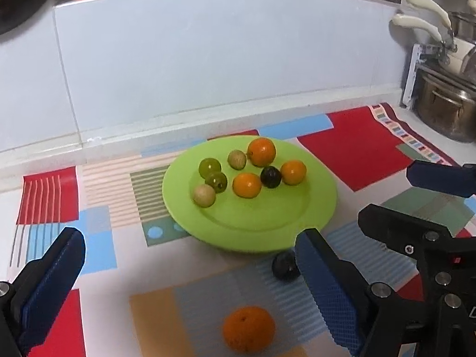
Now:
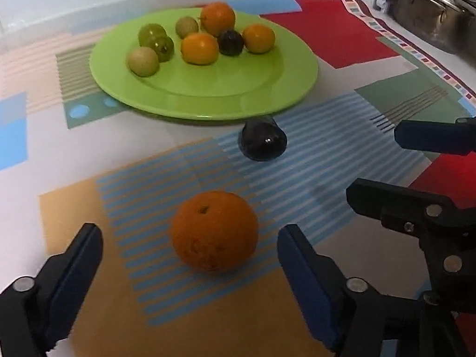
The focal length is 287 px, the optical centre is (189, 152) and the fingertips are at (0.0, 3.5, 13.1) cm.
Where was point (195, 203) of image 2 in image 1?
[238, 314]
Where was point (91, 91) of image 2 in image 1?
[162, 214]
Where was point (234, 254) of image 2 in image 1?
[259, 343]
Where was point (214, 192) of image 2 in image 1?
[252, 307]
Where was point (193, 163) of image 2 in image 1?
[240, 283]
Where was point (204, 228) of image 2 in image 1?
[243, 330]
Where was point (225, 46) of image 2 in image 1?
[267, 181]
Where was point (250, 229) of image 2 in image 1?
[271, 331]
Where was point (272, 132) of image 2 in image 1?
[294, 263]
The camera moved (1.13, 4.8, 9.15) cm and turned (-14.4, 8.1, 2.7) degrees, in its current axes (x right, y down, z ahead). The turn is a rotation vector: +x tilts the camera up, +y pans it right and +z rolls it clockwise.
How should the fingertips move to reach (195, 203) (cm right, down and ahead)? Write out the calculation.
In image 1: (238, 314)
Lens distortion: too large to triangulate
Depth ≈ 13.3 cm
Right of the camera = (x - centre x) × depth / focal length = (195 - 189) × 13.3 / 287 = 0.3 cm
Down from the camera = (y - centre y) × depth / focal length = (203 - 152) × 13.3 / 287 = 2.4 cm
Offset = (right, down, depth) - fingertips = (0.3, 2.4, 13.3) - (0.0, 3.5, 13.1) = (0.3, -1.1, 0.2) cm
Would the fingertips close on that exact spot? maybe
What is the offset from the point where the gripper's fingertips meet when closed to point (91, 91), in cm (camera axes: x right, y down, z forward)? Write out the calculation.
In image 1: (162, 214)
Lens distortion: too large to triangulate
Depth ≈ 24.6 cm
Right of the camera ≈ -9.0 cm
Down from the camera ≈ -5.6 cm
Offset = (right, down, depth) - fingertips = (-9.0, -5.6, 24.6) - (0.0, 3.5, 13.1) = (-9.0, -9.1, 11.5) cm
Would the fingertips close on that exact spot? no
